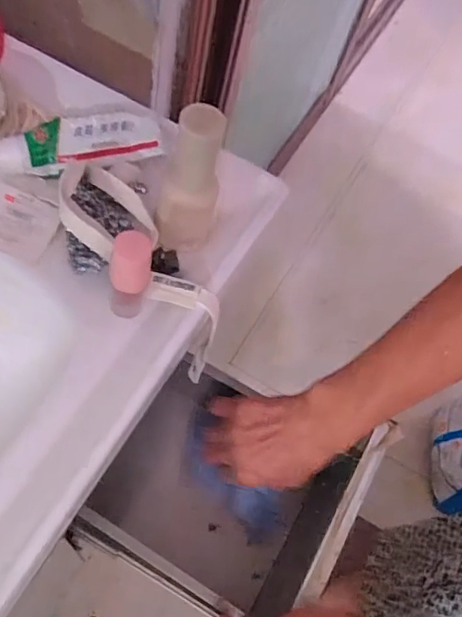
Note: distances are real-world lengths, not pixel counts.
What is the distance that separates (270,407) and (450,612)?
0.365 meters

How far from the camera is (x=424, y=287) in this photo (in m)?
1.285

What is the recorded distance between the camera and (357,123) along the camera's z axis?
5.201 feet

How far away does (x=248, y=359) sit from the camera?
1180mm

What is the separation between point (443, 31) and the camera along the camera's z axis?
1.798 metres

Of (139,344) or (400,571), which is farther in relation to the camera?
(400,571)

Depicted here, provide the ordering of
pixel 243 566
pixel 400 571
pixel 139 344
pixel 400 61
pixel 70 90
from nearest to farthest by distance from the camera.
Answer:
pixel 139 344, pixel 70 90, pixel 243 566, pixel 400 571, pixel 400 61

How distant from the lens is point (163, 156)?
0.401 metres

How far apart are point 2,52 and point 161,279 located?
235 millimetres

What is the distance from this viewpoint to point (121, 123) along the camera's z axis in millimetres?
400

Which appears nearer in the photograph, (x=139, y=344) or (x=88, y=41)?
(x=139, y=344)

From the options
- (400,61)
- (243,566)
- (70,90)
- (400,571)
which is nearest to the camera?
(70,90)

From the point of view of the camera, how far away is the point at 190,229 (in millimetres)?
366

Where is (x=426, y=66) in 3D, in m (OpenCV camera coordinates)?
(0.527, -0.638, 1.705)

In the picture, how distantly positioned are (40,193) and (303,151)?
3.914 ft

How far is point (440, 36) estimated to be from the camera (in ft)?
5.845

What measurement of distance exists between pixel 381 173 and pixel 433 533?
1.049 m

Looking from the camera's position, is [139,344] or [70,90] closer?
[139,344]

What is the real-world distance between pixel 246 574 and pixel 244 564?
0.40 inches

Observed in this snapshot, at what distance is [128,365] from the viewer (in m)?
0.321

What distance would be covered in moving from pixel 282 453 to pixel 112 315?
187 mm

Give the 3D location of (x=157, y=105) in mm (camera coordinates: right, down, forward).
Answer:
(-76, -182, 521)

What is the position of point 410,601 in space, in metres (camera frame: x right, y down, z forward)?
(0.235, 0.383, 0.605)
